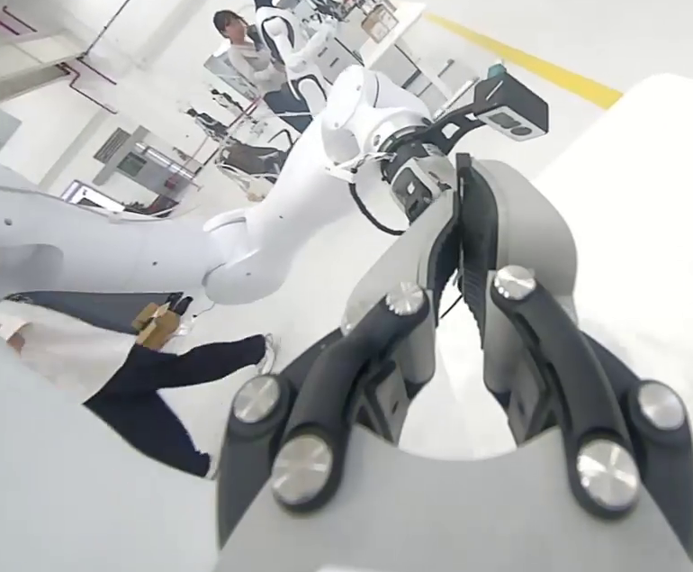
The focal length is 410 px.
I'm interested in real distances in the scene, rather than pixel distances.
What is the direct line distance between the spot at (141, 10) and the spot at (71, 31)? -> approx. 1.1 metres
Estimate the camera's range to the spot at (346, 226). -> approx. 3.2 metres
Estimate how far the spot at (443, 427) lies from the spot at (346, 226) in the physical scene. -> approx. 2.0 metres
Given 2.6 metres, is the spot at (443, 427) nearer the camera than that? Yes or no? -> yes
